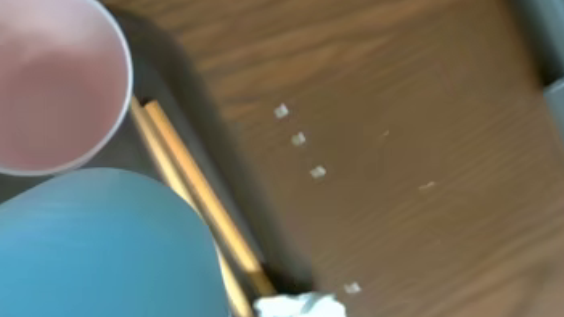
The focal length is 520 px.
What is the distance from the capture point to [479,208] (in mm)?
350

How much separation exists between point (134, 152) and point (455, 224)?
206 millimetres

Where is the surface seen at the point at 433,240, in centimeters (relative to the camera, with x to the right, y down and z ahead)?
(9.4, 5.2, 33.4)

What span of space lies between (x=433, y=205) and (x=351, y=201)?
0.06m

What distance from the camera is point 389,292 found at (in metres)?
0.32

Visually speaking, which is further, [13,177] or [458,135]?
[458,135]

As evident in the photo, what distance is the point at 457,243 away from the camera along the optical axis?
0.34 metres

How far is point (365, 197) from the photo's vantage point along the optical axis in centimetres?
32.3

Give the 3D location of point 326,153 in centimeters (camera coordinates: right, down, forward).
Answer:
(2.6, -0.3, 31.8)

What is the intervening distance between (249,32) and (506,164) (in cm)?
19.3

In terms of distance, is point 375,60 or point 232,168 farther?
point 375,60

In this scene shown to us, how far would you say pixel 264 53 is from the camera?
1.030ft

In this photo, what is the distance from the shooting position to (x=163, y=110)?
0.929 feet

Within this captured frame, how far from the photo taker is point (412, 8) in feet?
1.16

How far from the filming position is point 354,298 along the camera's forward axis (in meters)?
0.31

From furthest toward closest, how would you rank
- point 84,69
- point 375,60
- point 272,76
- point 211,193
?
point 375,60
point 272,76
point 211,193
point 84,69

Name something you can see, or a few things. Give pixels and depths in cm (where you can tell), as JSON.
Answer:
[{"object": "chopsticks", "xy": [201, 205], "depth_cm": 28.1}, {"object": "upright pink cup", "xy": [23, 73], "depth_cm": 25.6}, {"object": "light-blue cup", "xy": [42, 300]}]

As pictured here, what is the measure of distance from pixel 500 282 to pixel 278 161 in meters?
0.17
